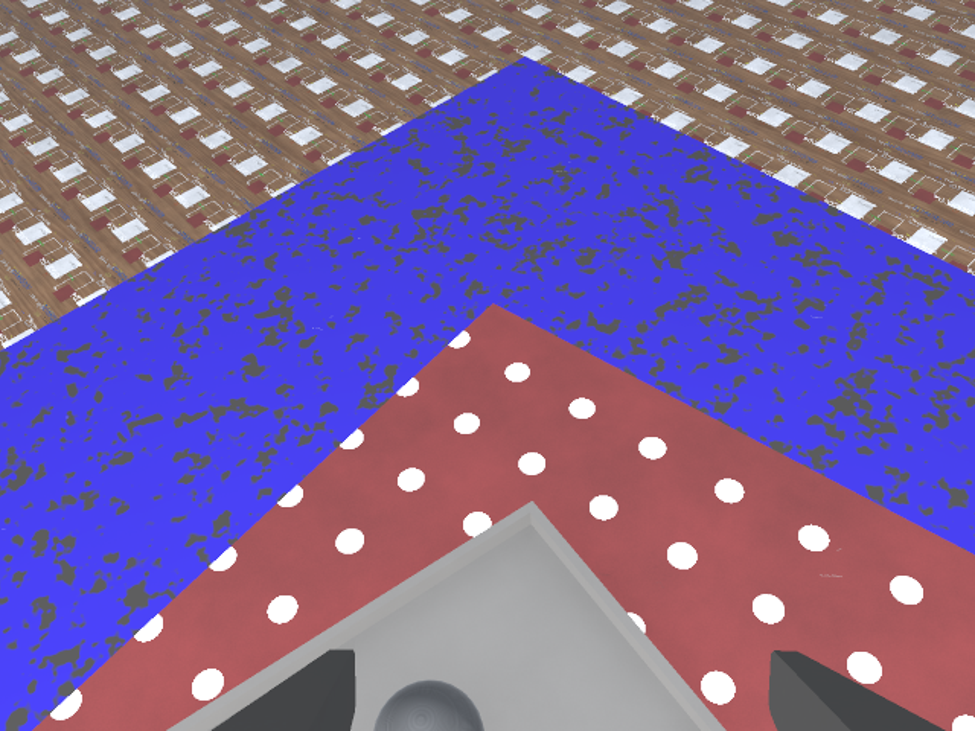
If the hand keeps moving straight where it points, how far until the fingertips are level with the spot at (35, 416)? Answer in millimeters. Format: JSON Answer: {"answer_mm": 334}
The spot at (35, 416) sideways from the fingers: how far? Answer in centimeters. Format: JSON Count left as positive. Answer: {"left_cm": 27.2}
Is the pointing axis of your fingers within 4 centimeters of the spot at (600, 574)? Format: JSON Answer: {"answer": false}
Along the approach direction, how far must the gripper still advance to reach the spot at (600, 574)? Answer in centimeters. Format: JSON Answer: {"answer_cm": 23.8}
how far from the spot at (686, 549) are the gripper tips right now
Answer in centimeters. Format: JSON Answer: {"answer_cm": 26.5}
